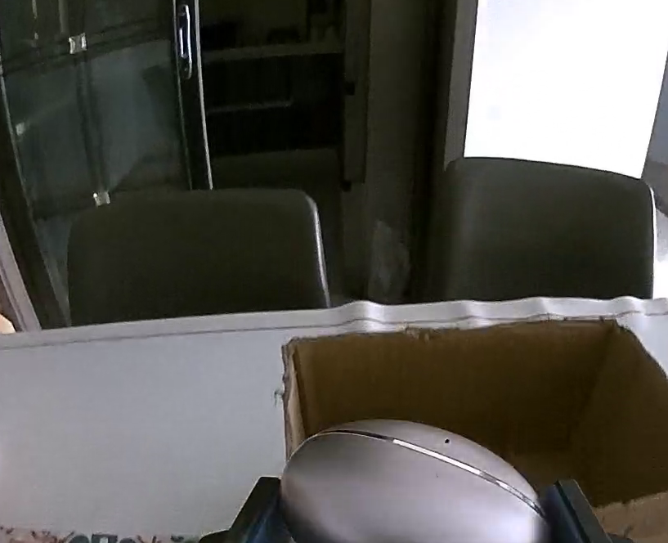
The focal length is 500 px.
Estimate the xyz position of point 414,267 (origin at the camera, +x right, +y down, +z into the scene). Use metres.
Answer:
(0.280, -0.014, 1.758)

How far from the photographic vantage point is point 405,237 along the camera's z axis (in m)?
1.722

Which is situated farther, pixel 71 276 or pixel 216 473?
pixel 71 276

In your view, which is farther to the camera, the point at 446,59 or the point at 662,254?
the point at 662,254

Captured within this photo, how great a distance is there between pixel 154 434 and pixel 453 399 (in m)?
0.288

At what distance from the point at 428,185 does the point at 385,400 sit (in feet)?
4.271

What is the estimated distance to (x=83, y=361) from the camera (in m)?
0.550

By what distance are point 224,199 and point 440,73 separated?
93.8 centimetres

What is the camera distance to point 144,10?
1.231 m

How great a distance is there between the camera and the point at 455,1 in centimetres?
115.8

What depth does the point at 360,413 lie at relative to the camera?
0.346 metres

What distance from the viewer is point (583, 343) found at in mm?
326

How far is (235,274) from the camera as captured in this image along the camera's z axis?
64.3 centimetres

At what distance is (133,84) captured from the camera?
4.410 ft

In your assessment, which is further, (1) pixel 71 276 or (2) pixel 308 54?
(2) pixel 308 54

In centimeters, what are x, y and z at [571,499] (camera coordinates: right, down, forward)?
(4.9, 4.6, 8.8)

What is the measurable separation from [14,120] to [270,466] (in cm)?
154.5

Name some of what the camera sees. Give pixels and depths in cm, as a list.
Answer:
- open cardboard box (504, 379): 33.8 cm
- silver egg-shaped case (414, 526): 8.5 cm
